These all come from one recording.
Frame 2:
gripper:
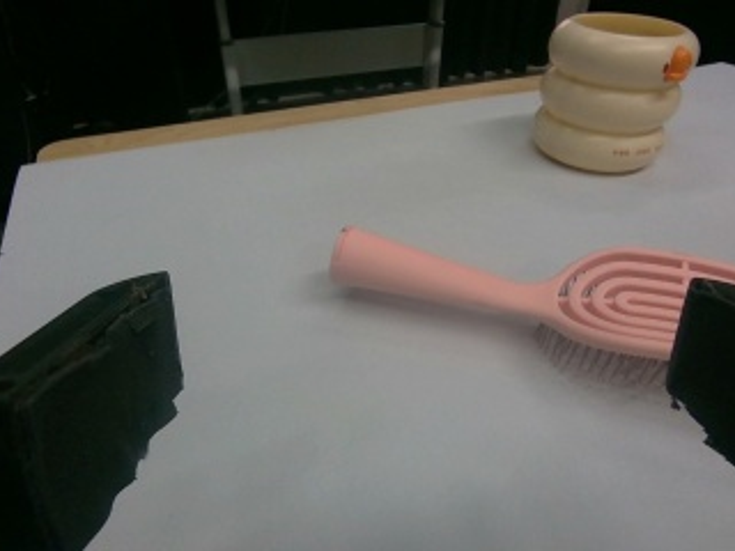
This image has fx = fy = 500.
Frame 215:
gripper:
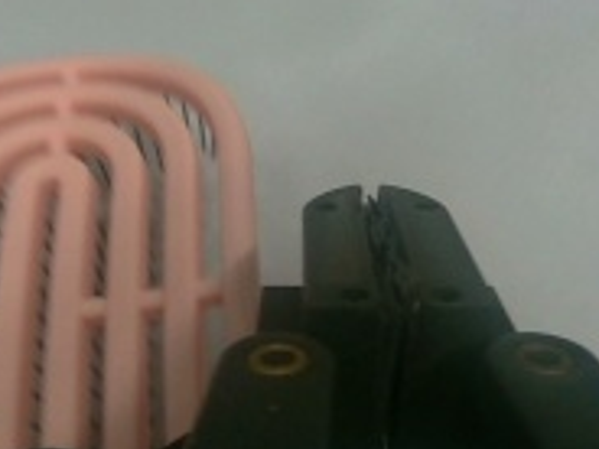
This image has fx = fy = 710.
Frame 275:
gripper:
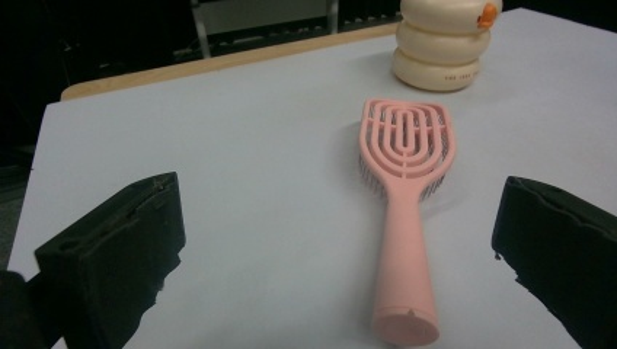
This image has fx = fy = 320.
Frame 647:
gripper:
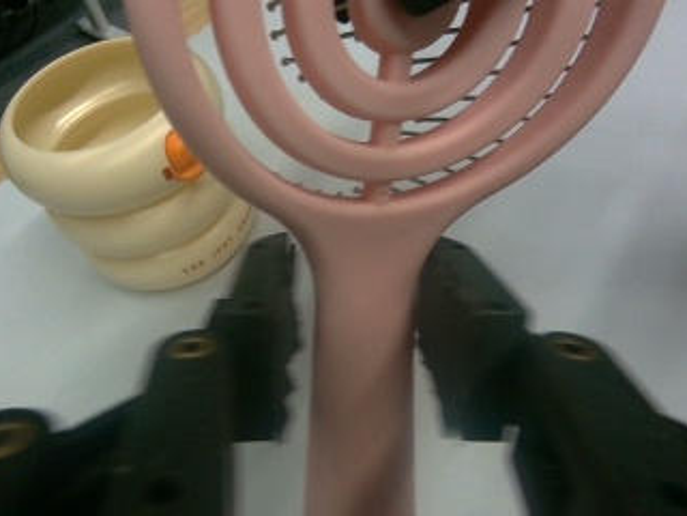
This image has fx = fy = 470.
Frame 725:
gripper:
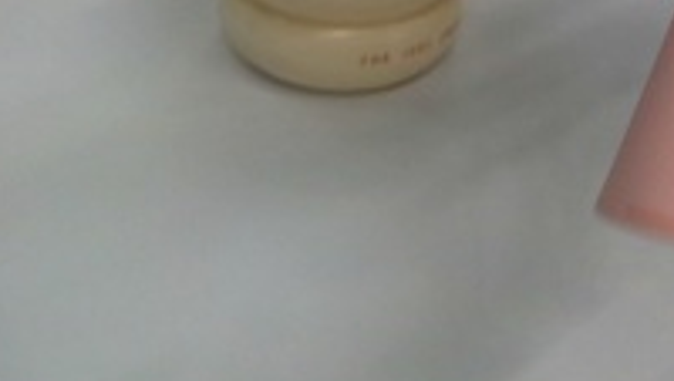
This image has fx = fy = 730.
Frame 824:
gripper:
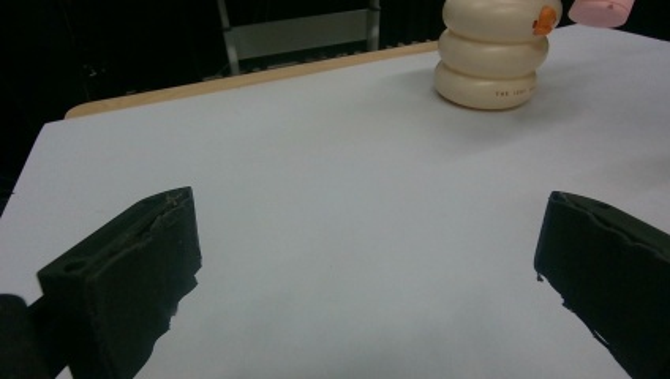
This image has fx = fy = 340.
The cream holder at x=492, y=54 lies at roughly 0.307 m from the camera.
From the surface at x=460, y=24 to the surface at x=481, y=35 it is 0.022 m.
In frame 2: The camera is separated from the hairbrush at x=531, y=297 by 0.234 m.
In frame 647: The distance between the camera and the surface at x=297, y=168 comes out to 0.298 m.
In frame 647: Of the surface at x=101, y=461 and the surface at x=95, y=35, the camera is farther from the surface at x=95, y=35.
